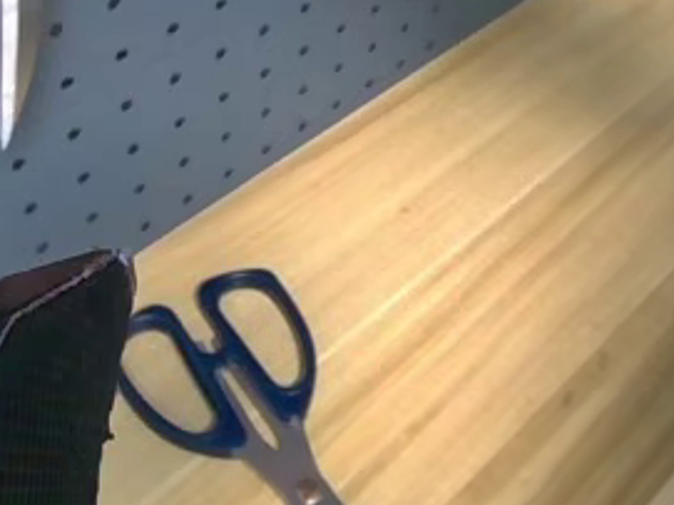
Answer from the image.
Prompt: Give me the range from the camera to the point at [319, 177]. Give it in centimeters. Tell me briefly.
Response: I'd say 47.3 cm.

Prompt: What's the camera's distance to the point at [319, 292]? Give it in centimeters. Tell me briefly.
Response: About 43.0 cm.

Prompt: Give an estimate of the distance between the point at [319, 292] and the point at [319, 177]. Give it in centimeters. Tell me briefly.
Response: Looks like 6.8 cm.

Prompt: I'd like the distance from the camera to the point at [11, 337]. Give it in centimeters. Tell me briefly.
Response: Maybe 7.7 cm.

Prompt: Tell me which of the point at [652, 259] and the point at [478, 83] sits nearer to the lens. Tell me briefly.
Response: The point at [652, 259], I think.

